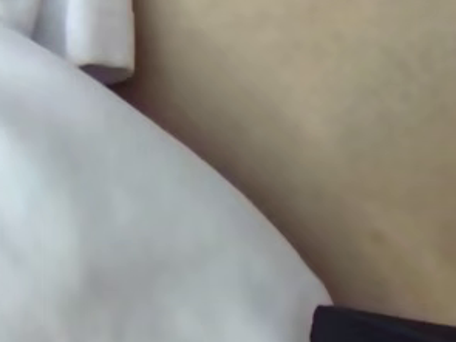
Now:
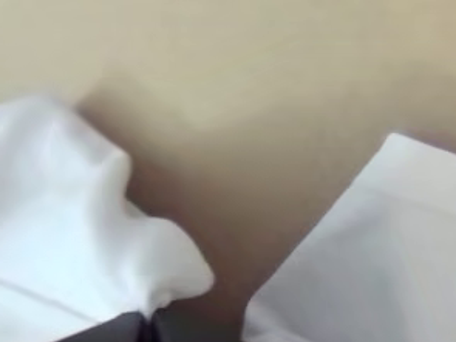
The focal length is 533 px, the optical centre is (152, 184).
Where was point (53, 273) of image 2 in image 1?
out of view
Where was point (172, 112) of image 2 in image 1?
out of view
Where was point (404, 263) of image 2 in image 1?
[295, 79]
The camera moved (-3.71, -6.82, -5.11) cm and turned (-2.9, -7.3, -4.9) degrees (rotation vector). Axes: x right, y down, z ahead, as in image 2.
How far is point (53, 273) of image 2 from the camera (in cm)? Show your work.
Same point in image 1: out of view, so can't triangulate
Estimated depth ≈ 23.4 cm
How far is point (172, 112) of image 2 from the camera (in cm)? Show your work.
Same point in image 1: out of view, so can't triangulate
Estimated depth ≈ 28.1 cm
